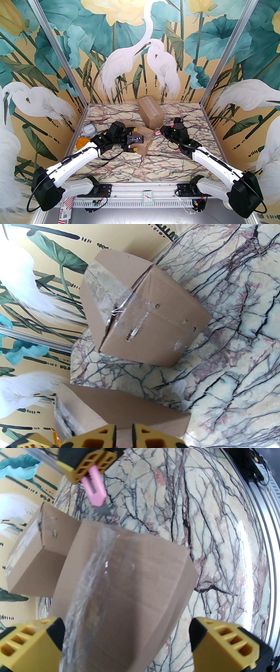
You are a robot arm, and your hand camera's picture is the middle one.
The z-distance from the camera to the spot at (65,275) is 46 centimetres.
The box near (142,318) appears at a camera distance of 19 centimetres.
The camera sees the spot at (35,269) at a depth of 39 centimetres.
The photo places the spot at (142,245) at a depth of 42 centimetres.
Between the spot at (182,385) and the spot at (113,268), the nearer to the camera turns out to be the spot at (113,268).
